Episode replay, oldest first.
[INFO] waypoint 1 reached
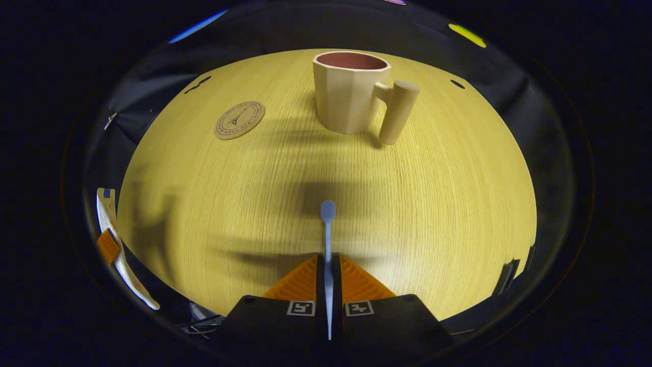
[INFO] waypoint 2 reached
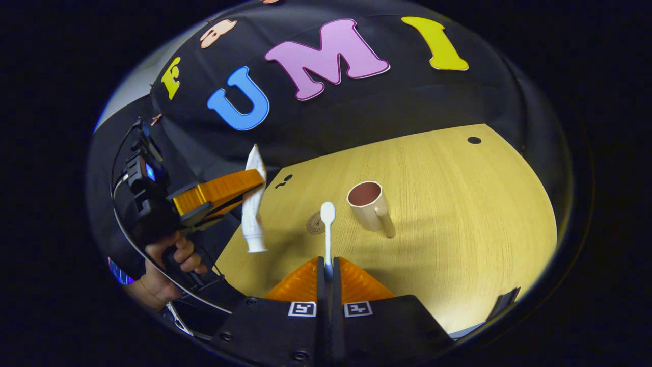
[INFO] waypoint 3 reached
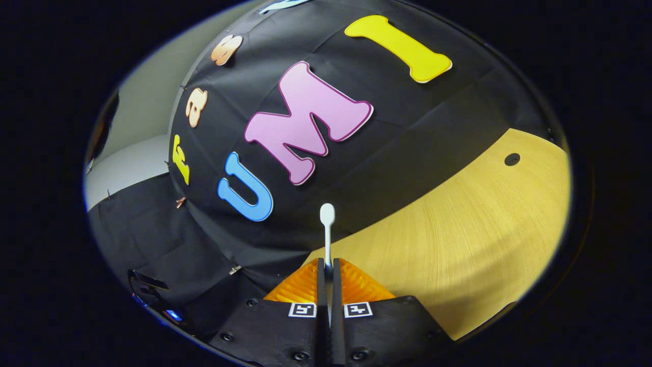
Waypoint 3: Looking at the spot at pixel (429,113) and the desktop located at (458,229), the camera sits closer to the desktop located at (458,229).
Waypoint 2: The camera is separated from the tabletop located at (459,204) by 28 cm.
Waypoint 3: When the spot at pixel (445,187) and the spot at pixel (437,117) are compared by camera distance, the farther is the spot at pixel (445,187).
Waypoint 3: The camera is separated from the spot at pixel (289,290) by 8 cm.
